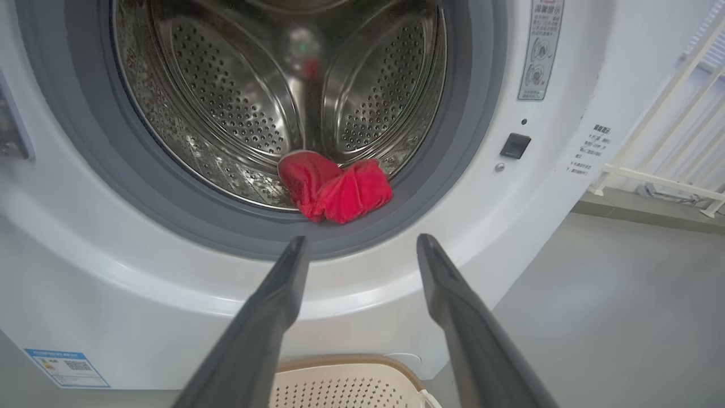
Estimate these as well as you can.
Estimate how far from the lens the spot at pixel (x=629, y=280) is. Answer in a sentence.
The spot at pixel (x=629, y=280) lies at roughly 99.8 centimetres from the camera.
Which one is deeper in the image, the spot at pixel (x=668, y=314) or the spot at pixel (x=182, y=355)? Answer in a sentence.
Depth comparison of the spot at pixel (x=182, y=355) and the spot at pixel (x=668, y=314): the farther is the spot at pixel (x=668, y=314).
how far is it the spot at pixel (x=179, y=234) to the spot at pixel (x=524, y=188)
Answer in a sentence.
The direct distance between the spot at pixel (x=179, y=234) and the spot at pixel (x=524, y=188) works out to 33.7 centimetres.
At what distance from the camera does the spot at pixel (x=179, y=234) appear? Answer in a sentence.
The spot at pixel (x=179, y=234) lies at roughly 25.6 centimetres from the camera.
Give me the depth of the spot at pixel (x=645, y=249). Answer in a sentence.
From the lens, the spot at pixel (x=645, y=249) is about 123.9 centimetres away.
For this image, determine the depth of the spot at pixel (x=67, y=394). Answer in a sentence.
From the viewpoint of this photo, the spot at pixel (x=67, y=394) is 38.2 centimetres away.
